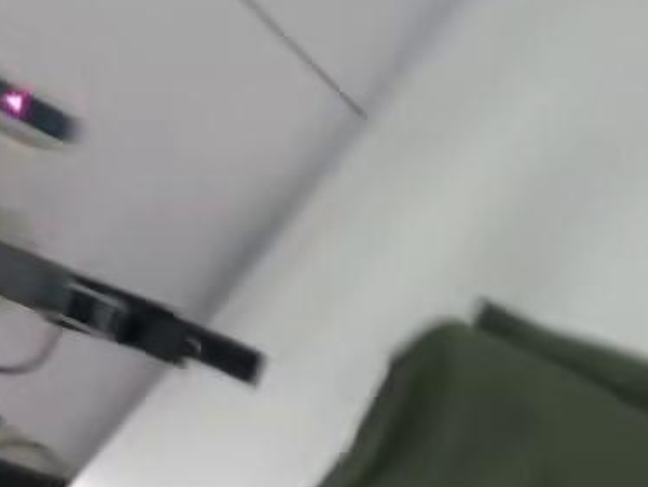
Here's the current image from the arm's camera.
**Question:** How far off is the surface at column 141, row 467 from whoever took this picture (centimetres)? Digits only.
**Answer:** 81.3

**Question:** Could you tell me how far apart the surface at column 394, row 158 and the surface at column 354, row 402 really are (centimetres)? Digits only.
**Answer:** 26.0

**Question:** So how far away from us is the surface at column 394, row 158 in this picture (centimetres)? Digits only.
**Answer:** 84.2

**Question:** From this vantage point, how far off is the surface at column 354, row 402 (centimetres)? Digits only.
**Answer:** 64.5

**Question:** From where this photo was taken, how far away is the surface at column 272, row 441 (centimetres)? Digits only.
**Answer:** 69.1

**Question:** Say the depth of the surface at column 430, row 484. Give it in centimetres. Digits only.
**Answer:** 52.1

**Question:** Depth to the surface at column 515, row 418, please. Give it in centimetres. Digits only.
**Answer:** 50.7

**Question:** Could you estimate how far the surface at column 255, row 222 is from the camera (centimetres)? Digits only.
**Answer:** 95.0

